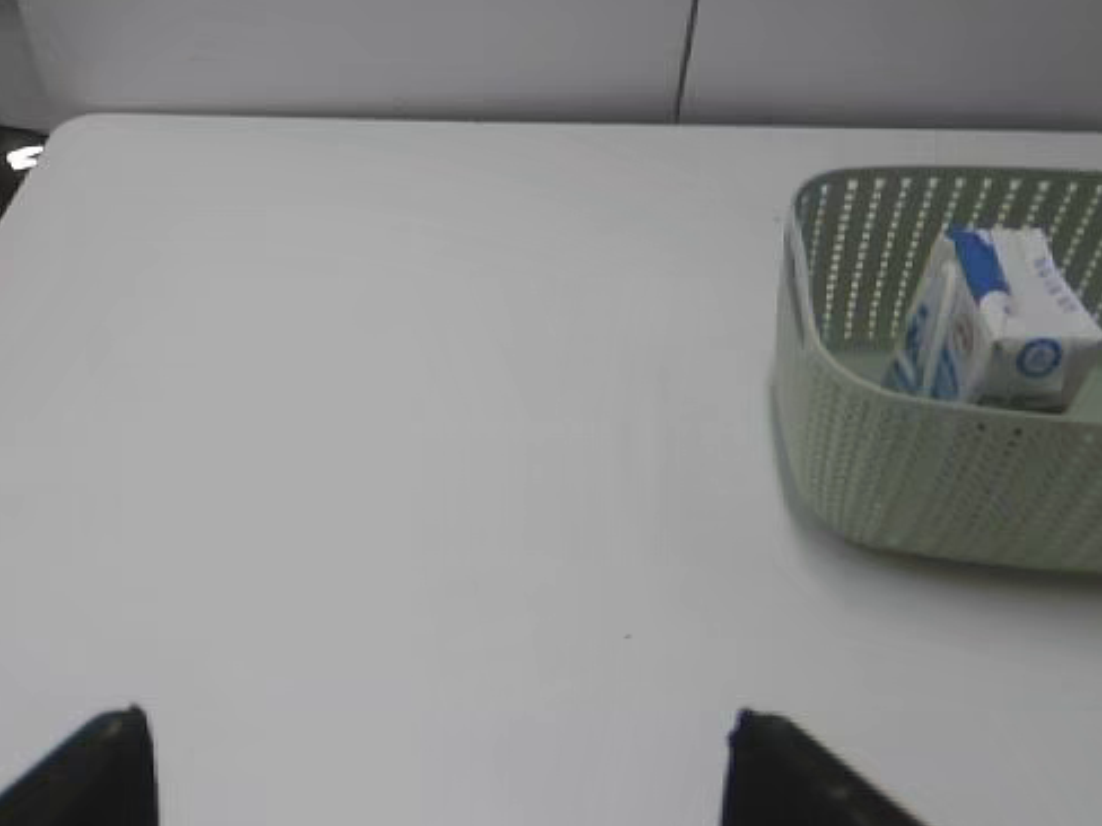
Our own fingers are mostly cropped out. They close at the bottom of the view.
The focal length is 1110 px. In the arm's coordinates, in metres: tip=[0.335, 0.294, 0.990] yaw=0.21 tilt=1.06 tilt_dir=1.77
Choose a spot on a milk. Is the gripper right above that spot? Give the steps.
Milk: pixel (1006, 321)
Spot straight below the gripper: below the image
Gap right in the image ~ 0.196 m
Gap up in the image ~ 0.232 m
Image right, in the arm's axes = (cos(yaw), sin(yaw)) = (cos(0.21), sin(0.21)) = (0.978, 0.208)
Image up, in the arm's axes = (-sin(yaw), cos(yaw)) = (-0.208, 0.978)
Move = gap right * image right + gap up * image up = 0.196 * (0.978, 0.208) + 0.232 * (-0.208, 0.978) = (0.143, 0.268) m
Goal = tip + move = (0.335, 0.294) + (0.143, 0.268) = (0.478, 0.562) m
Distance to move = sqrt(0.143**2 + 0.268**2) = 0.304 m
Lined up (within 0.02 m)? 0.304 >= 0.02, so no
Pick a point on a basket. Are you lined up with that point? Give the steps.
Basket: pixel (951, 475)
Spot straight below the gripper: below the image
Gap right in the image ~ 0.177 m
Gap up in the image ~ 0.191 m
Image right, in the arm's axes = (cos(yaw), sin(yaw)) = (cos(0.21), sin(0.21)) = (0.978, 0.208)
Image up, in the arm's axes = (-sin(yaw), cos(yaw)) = (-0.208, 0.978)
Move = gap right * image right + gap up * image up = 0.177 * (0.978, 0.208) + 0.191 * (-0.208, 0.978) = (0.133, 0.224) m
Goal = tip + move = (0.335, 0.294) + (0.133, 0.224) = (0.468, 0.518) m
Distance to move = sqrt(0.133**2 + 0.224**2) = 0.261 m
Lined up (within 0.02 m)? 0.261 >= 0.02, so no
